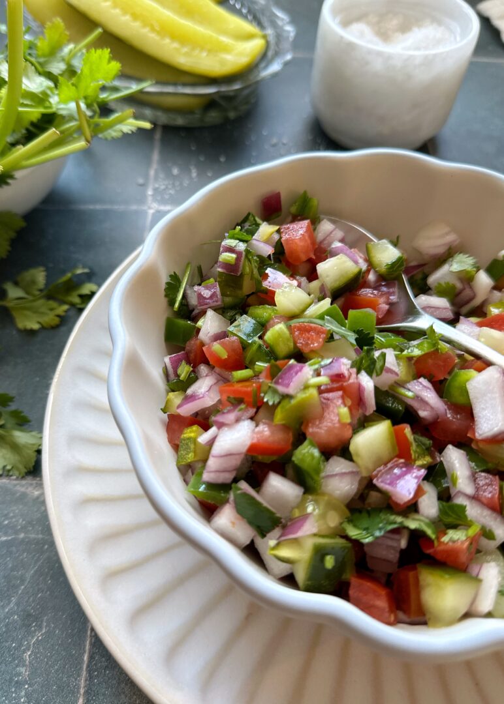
How long is it, the cilantro leaf at (383,524)? About 2cm.
Check whether the width of the diced cucumber at (445,593) is under 3cm. Answer yes or no. Yes.
